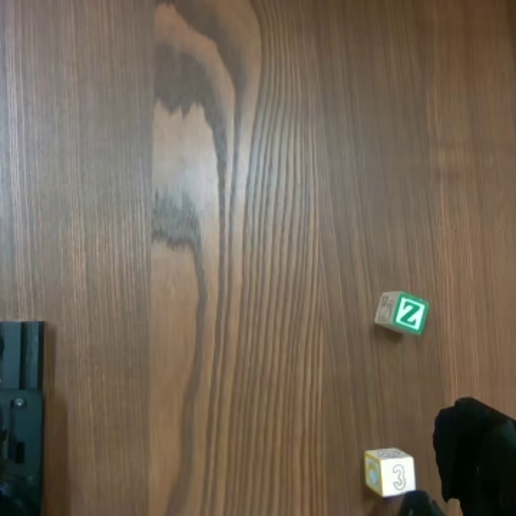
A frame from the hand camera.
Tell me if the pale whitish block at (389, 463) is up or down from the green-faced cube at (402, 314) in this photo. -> Down.
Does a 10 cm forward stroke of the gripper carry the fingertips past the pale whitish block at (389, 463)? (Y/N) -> N.
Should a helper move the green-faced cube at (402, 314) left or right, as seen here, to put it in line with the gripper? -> Left.
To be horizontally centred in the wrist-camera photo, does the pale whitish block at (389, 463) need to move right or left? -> Left.
